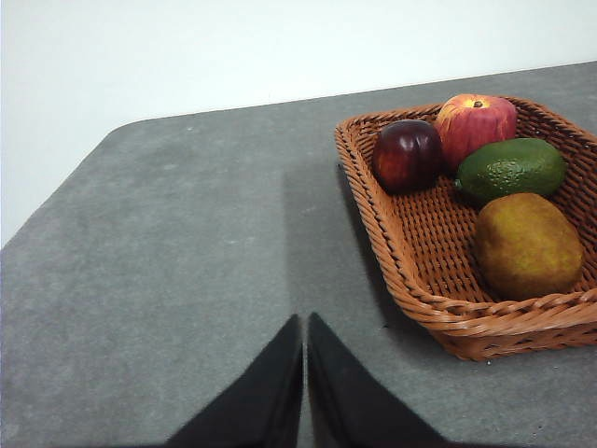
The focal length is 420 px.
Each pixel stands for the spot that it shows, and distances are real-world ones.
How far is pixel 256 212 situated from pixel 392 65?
418 mm

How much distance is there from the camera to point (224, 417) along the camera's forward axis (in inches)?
2.89

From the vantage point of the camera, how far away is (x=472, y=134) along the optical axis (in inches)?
14.08

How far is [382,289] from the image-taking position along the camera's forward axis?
299mm

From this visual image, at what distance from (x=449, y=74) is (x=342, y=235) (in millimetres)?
480

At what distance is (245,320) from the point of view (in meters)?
0.289

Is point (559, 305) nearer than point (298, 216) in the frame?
Yes

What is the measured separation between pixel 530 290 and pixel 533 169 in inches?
4.73

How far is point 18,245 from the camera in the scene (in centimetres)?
40.4

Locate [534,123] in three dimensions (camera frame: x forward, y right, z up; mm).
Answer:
(389, 209, 92)

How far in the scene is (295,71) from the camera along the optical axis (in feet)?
2.235

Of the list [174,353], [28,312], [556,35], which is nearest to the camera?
[174,353]

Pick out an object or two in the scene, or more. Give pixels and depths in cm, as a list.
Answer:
- brown wicker basket (423, 297): 20.4 cm
- orange-brown fruit (527, 244): 24.2 cm

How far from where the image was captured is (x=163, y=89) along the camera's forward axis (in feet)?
2.224

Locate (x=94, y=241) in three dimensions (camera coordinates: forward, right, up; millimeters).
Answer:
(396, -196, -16)

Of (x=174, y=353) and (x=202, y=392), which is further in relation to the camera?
(x=174, y=353)

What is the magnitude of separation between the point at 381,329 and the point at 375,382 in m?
0.190

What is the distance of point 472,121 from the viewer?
0.357 metres
